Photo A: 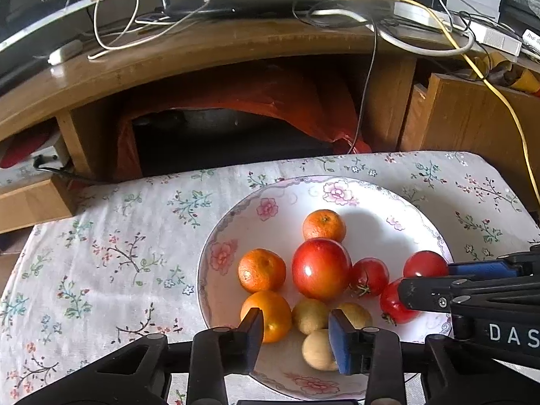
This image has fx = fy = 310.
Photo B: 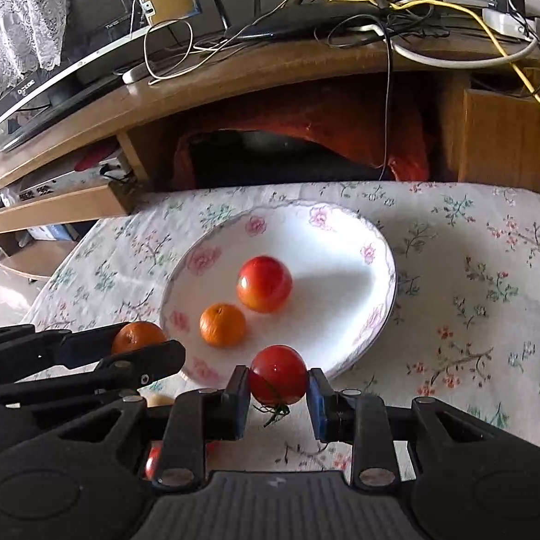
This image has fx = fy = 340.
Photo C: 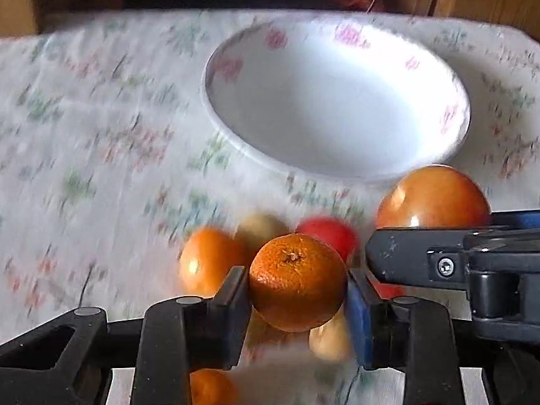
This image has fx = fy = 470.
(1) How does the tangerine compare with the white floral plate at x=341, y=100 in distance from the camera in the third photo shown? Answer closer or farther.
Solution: closer
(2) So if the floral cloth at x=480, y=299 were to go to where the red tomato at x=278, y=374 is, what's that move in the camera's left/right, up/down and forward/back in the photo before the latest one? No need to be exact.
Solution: 15 cm to the left; 3 cm down; 9 cm back
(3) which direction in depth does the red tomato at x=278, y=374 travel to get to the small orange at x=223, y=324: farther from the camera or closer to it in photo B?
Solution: farther
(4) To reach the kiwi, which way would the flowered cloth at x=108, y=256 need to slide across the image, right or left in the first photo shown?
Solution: right
